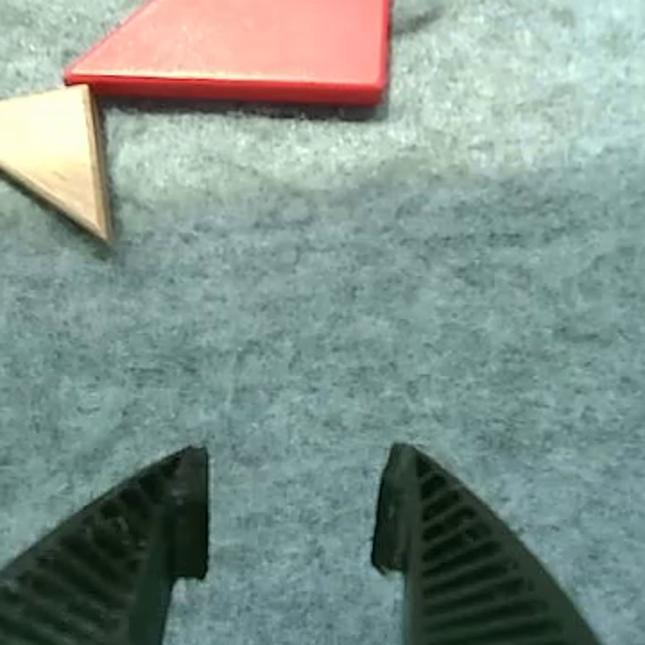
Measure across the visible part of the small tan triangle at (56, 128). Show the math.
Physical span ≈ 2.4 cm
Opposite edges: (19, 183), (85, 87)
Apparent span = √((85 - 19)² + (183 - 87)²) = 116 px
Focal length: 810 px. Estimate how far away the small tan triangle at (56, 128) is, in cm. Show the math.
Depth = focal length · physical span / apparent span = 810 · 2.4 / 116 = 16.8 cm
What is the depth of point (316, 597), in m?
0.161
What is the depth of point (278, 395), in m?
0.168
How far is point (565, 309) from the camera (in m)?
0.167
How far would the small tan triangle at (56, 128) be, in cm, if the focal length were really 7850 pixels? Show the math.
Depth = focal length · physical span / apparent span = 7850 · 2.4 / 116 = 162.4 cm
